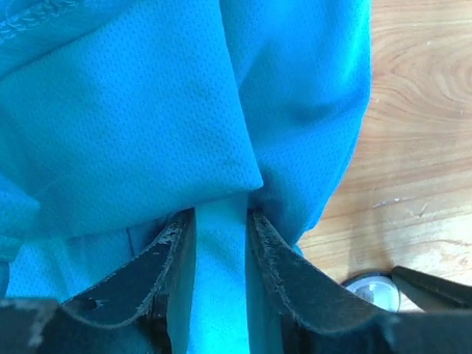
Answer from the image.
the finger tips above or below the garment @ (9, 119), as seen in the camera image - below
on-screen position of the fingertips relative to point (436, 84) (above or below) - below
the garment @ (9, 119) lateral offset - left by 2.1 inches
